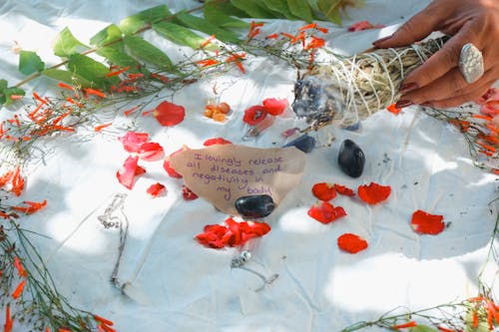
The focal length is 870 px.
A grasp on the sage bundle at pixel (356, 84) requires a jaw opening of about 2.0 inches.
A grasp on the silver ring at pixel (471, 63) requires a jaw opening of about 0.7 inches.
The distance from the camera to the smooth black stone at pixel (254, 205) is 29.6 inches.
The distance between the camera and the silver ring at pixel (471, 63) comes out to 27.6 inches.
